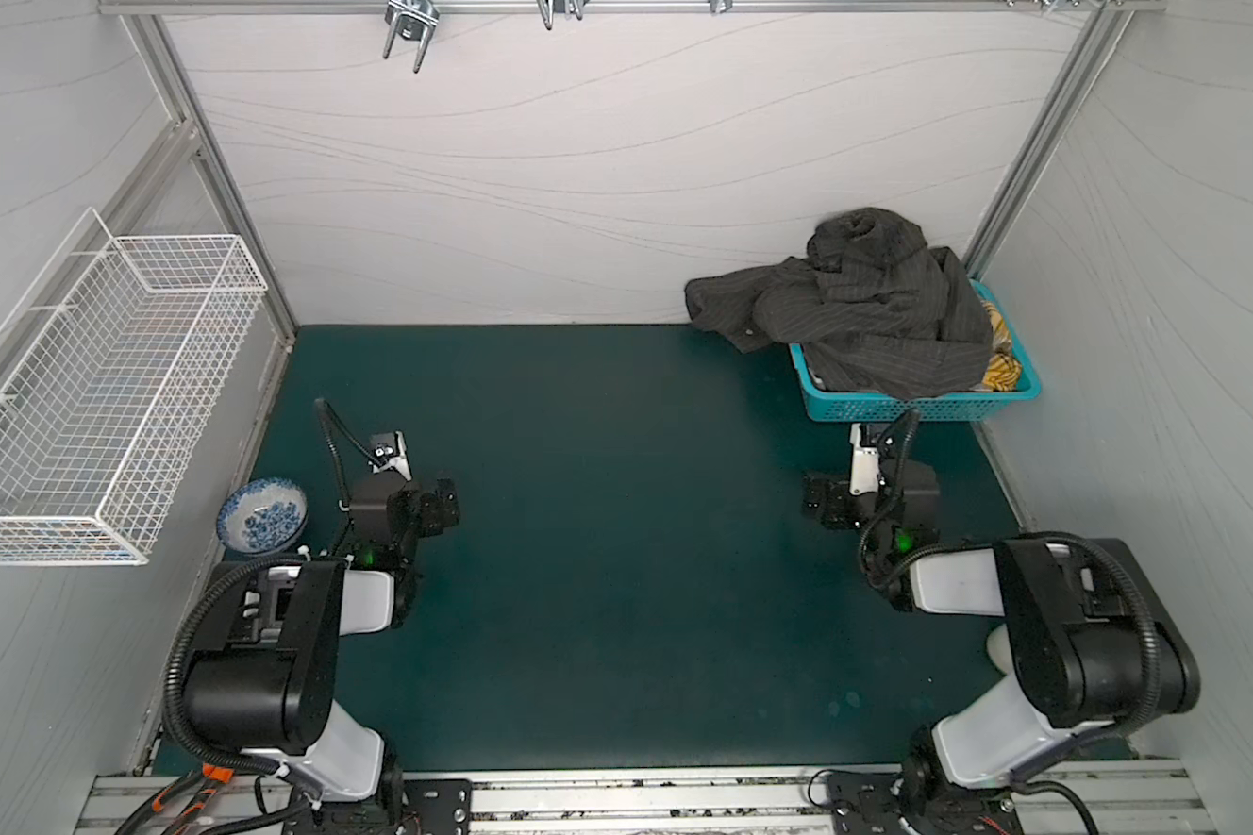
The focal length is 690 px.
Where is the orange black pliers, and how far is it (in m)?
(172, 828), 0.723 m
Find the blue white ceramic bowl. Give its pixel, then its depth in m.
(263, 518), 0.980 m
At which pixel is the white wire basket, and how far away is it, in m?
(75, 433), 0.698 m
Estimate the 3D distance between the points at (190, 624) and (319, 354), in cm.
81.8
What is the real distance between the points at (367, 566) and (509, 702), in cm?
25.0
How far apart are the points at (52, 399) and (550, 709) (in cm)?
63.4
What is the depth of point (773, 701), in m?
0.837
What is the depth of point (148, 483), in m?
0.607
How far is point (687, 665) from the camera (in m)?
0.853
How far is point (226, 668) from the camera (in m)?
0.463
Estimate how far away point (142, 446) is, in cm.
60.2
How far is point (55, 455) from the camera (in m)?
0.678
